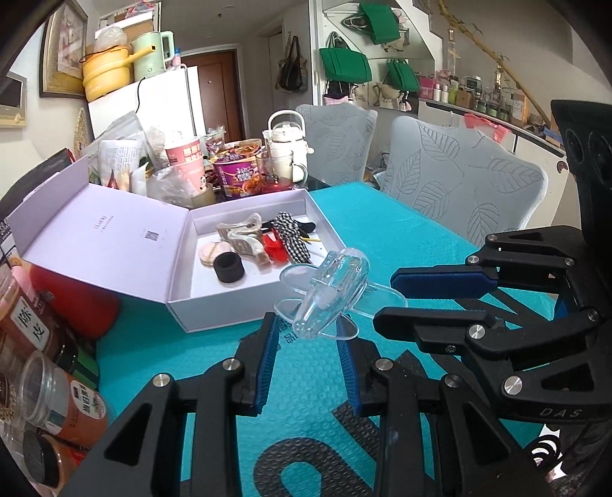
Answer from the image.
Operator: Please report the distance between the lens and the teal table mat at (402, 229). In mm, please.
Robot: 405 millimetres
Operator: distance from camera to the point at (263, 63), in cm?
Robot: 229 centimetres
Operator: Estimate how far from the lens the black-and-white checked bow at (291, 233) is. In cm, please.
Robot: 34 centimetres
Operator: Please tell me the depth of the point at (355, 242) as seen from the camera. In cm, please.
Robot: 38 centimetres
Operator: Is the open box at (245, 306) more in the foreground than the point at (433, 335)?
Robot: no
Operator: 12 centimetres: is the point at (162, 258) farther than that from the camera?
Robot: yes
